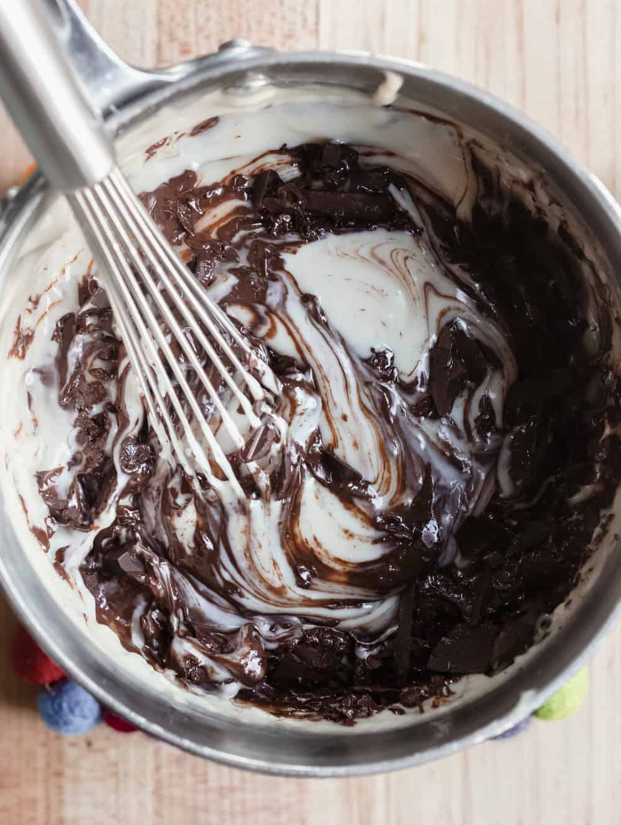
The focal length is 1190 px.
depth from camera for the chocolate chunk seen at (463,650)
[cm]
Roughly 37.8 cm.
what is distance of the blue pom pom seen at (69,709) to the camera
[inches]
I'd estimate 15.1 in.
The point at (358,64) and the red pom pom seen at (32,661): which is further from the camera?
I'd go with the red pom pom seen at (32,661).
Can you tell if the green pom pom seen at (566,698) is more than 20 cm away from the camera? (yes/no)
Yes.
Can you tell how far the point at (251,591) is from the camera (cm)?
Estimated at 40.6 cm.
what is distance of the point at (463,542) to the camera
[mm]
It's about 407 mm away.
